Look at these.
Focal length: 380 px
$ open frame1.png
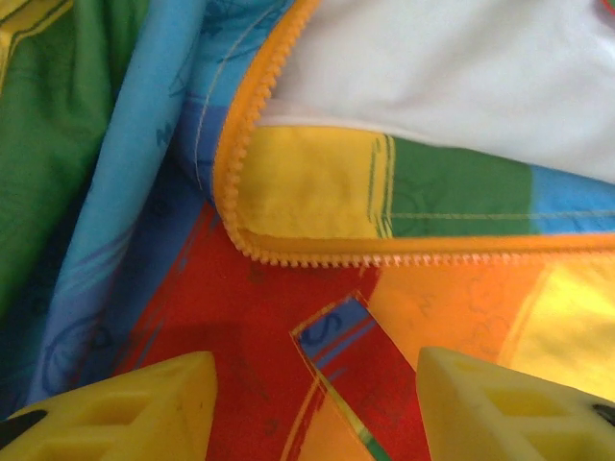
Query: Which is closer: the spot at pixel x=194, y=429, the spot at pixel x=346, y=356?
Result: the spot at pixel x=194, y=429
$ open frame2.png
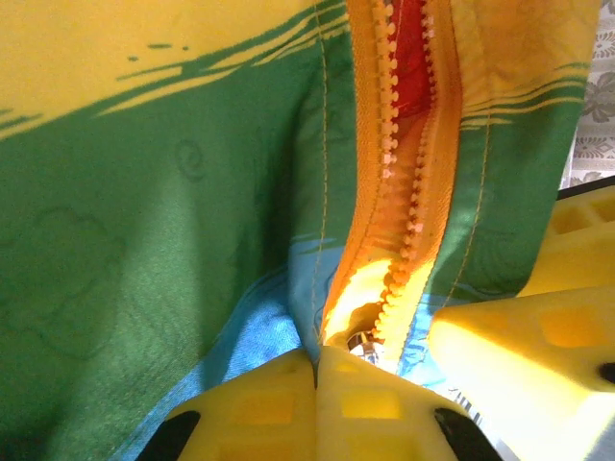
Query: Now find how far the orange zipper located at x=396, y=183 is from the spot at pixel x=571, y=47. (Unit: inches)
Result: 2.1 inches
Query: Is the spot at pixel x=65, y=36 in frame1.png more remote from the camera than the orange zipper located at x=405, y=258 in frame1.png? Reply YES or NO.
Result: NO
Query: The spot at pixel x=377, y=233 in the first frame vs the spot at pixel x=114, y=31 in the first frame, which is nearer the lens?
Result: the spot at pixel x=114, y=31 in the first frame
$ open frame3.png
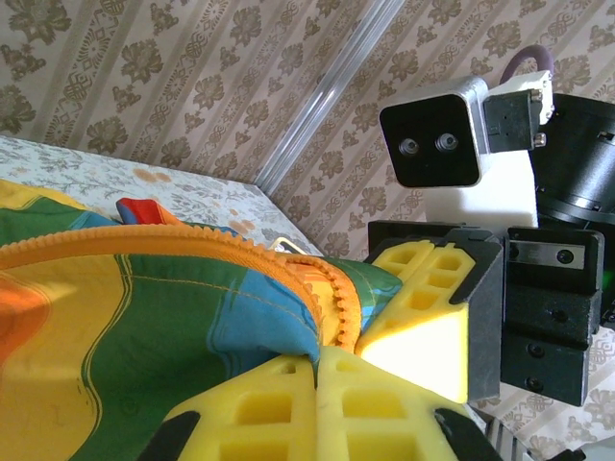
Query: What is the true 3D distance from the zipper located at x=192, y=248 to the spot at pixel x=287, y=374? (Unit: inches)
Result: 1.4 inches
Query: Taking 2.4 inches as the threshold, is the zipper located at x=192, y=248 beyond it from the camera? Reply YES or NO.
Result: YES
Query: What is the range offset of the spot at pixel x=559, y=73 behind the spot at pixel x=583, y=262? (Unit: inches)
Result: 20.4 inches
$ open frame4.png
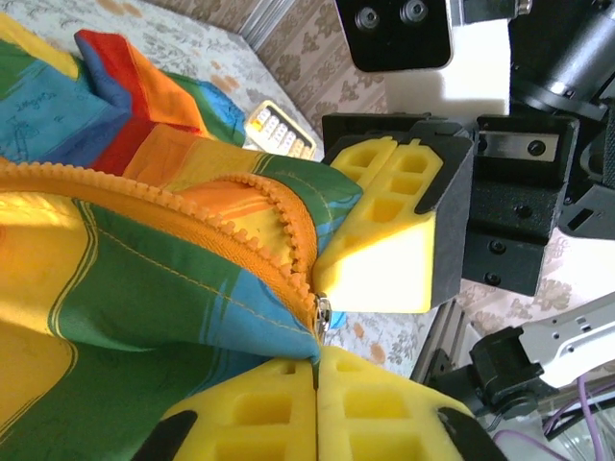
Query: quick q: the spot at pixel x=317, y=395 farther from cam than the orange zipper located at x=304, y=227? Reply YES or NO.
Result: NO
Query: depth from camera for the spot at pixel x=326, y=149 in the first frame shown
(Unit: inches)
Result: 4.5 inches
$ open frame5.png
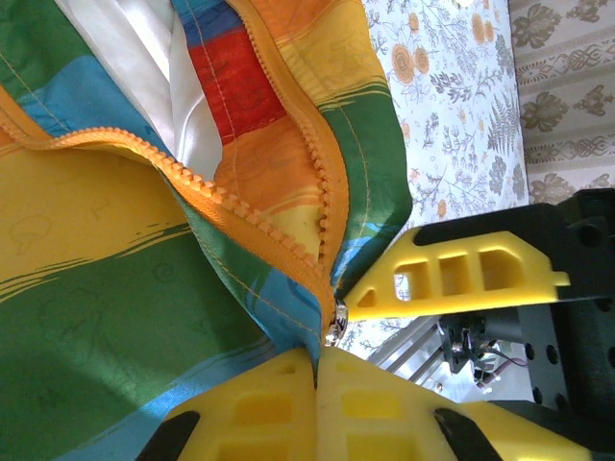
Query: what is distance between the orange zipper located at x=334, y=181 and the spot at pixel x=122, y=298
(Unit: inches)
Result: 3.4 inches
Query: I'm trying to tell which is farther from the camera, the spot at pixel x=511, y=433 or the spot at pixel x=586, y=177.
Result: the spot at pixel x=586, y=177
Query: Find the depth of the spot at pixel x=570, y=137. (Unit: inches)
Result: 24.4 inches
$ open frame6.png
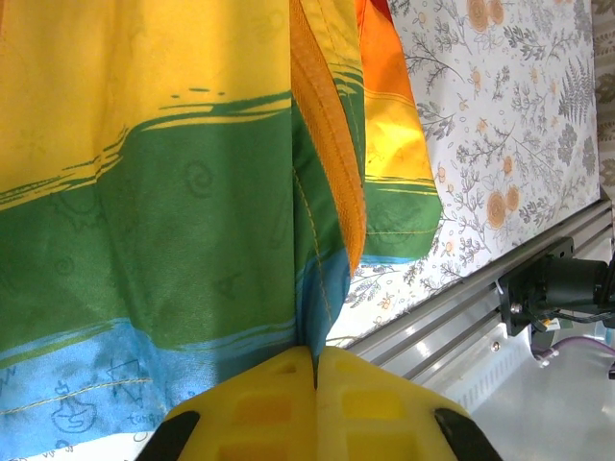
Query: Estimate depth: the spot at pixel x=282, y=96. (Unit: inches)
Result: 3.6 inches
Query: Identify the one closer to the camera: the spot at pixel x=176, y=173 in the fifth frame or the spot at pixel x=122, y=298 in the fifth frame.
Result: the spot at pixel x=176, y=173 in the fifth frame
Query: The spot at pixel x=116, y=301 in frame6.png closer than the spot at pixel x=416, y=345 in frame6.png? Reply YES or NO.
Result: YES
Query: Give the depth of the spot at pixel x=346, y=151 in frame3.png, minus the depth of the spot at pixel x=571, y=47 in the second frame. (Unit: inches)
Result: 31.1 inches
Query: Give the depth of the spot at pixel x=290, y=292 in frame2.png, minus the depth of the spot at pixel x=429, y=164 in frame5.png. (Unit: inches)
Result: -12.7 inches
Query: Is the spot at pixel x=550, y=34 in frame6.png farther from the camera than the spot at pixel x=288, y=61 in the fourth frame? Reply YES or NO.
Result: NO
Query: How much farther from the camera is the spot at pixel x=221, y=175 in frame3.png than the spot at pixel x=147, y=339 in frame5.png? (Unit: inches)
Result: 29.4 inches
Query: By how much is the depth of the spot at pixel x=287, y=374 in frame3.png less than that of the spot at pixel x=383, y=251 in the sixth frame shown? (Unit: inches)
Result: 6.7 inches
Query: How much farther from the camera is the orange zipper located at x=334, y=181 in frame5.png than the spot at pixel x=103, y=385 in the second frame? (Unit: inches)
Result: 1.6 inches
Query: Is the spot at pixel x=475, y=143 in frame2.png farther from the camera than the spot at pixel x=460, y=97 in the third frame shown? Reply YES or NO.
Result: NO
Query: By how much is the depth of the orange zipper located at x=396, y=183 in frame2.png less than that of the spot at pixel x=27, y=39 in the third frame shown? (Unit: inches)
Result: 14.3 inches
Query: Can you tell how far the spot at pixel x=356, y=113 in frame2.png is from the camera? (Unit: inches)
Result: 3.3 inches
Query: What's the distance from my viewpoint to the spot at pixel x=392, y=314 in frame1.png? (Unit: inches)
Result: 4.8 inches
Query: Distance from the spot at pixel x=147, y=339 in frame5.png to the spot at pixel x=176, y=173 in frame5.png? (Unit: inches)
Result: 2.7 inches
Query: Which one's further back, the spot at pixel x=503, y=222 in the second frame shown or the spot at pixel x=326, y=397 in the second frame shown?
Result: the spot at pixel x=503, y=222 in the second frame shown
